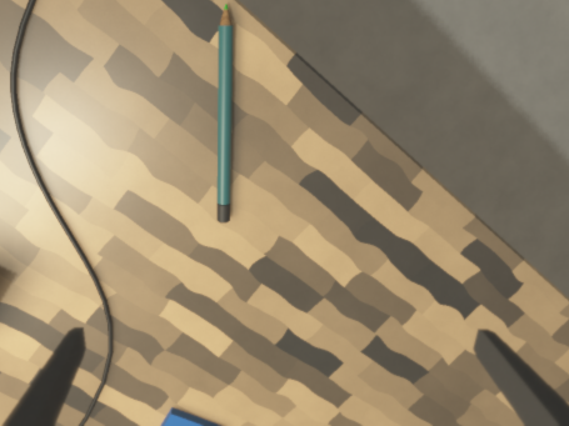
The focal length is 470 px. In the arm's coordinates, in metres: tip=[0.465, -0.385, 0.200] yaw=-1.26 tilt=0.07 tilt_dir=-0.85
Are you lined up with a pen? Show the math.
Pen: at (224, 115)
Going straight down, the gripper lands at: (222, 118)
Gap right in the image: about 0.001 m
Gap up in the image: about 0.001 m
Image right, in the arm's axes = (cos(yaw), sin(yaw)) = (cos(-1.26), sin(-1.26)) = (0.306, -0.952)
Image up, in the arm's axes = (-sin(yaw), cos(yaw)) = (0.952, 0.306)
Move = gap right * image right + gap up * image up = 0.001 * (0.306, -0.952) + 0.001 * (0.952, 0.306) = (0.001, -0.001) m
Target = tip + move = (0.465, -0.385) + (0.001, -0.001) = (0.466, -0.386) m
Distance to move = sqrt(0.001^2 + (-0.001)^2) = 0.001 m
Lined up (within 0.02 m)? 0.001 < 0.02, so yes
